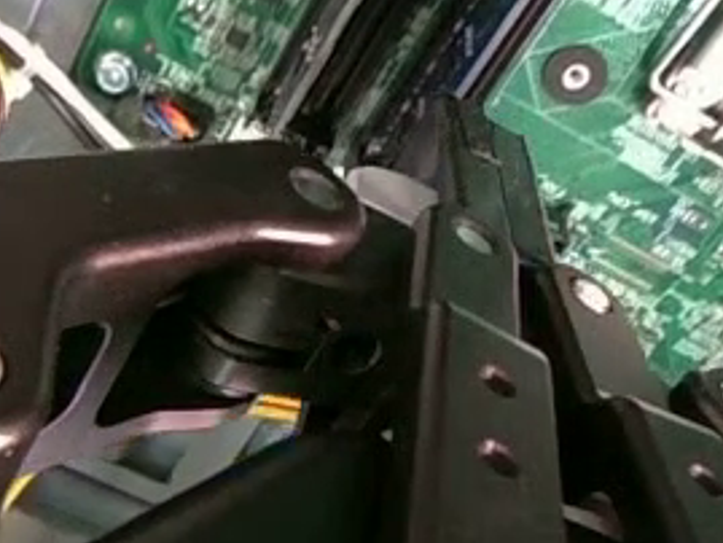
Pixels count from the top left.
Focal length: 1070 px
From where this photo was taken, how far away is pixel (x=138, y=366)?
It's 11.2 cm away.
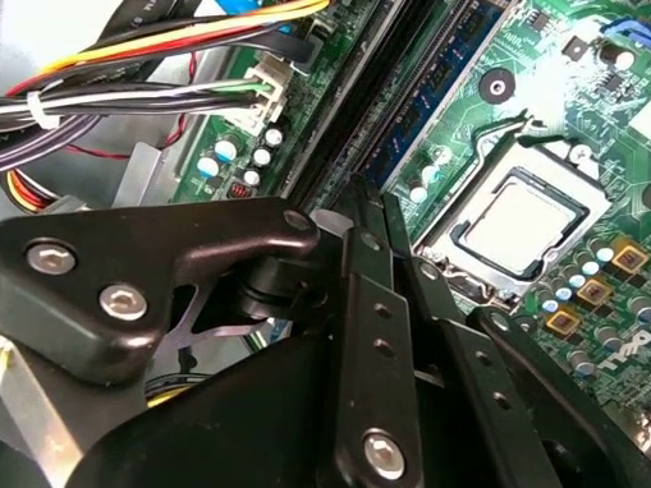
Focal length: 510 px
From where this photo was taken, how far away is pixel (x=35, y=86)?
It's 12.6 cm away.
